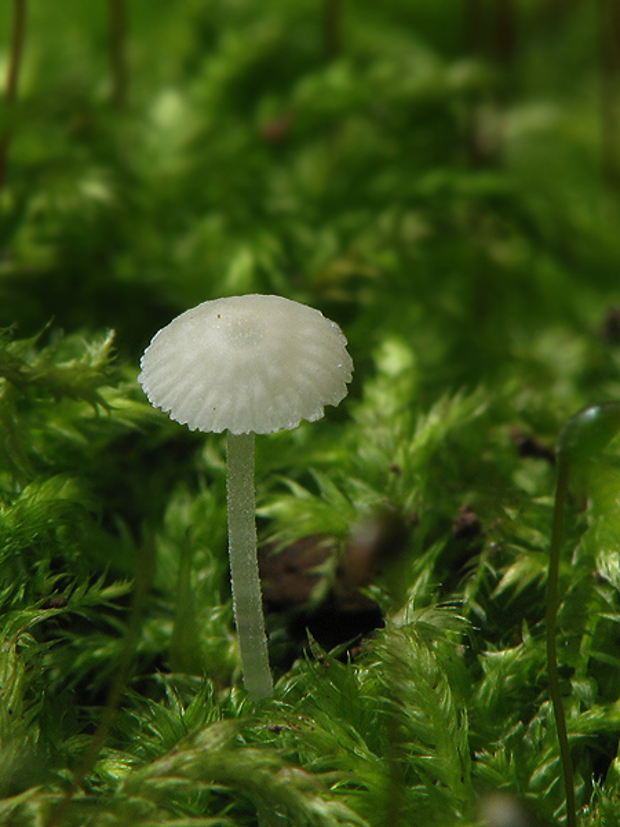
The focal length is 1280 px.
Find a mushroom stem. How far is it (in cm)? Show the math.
Pixel: (245, 567)
Edges: (234, 434), (256, 699)
Size in pixels = √((256 − 234)² + (699 − 434)²) = 266 px
Real size ≈ 1.0 cm
Distance = focal length × real size ÷ size in pixels = 1280 × 1.0 ÷ 266 = 4.8 cm
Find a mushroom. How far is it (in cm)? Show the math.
Pixel: (245, 401)
Edges: (245, 297), (254, 699)
Size in pixels = √((254 − 245)² + (699 − 297)²) = 402 px
Real size ≈ 1.5 cm
Distance = focal length × real size ÷ size in pixels = 1280 × 1.5 ÷ 402 = 4.8 cm
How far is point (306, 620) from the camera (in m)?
0.056
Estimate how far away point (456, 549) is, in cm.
5.7
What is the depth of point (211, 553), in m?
0.057
